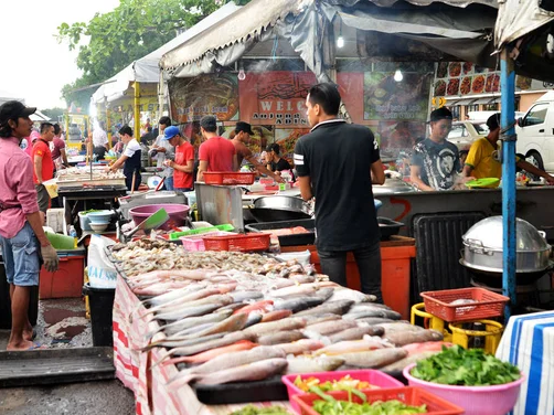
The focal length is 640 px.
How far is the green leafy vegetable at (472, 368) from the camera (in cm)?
231.6
